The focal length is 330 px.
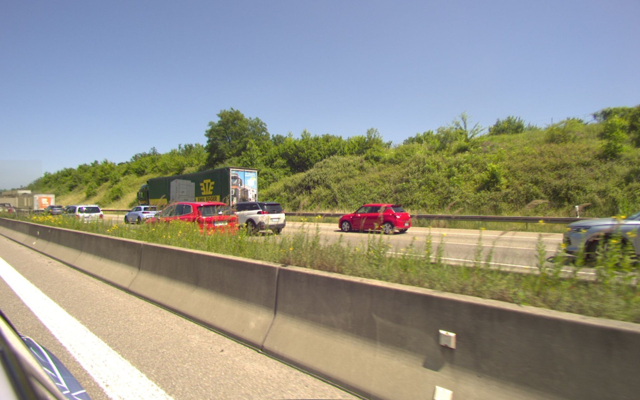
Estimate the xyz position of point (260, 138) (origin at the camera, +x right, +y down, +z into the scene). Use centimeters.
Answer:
(-892, -960, 5448)

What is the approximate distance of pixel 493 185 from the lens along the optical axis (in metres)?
22.9

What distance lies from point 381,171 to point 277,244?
21.2 meters

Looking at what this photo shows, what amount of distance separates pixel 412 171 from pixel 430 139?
1410 centimetres

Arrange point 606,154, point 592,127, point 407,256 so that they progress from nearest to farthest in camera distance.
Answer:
point 407,256
point 606,154
point 592,127

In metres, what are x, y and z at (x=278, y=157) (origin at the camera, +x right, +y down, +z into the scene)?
(-4.89, -5.30, 44.10)

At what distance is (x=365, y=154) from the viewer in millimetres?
37420

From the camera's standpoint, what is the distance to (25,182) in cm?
1944

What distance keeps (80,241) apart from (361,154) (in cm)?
3185

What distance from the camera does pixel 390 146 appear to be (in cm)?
4007

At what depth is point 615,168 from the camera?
63.9ft

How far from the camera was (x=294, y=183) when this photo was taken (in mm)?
35420

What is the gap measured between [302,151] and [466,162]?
20.5 m

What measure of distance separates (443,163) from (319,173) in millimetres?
12648

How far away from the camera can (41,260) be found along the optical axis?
924cm

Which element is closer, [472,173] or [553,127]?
[472,173]

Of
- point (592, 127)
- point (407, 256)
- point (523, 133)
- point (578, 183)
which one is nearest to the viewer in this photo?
point (407, 256)

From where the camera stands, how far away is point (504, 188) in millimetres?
22468

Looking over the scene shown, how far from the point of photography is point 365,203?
2837 centimetres

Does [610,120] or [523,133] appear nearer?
[610,120]

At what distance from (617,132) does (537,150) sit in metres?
5.40

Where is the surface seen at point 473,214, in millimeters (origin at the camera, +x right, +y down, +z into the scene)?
(10372, 1013, 21709)

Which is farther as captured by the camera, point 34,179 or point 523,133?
point 523,133
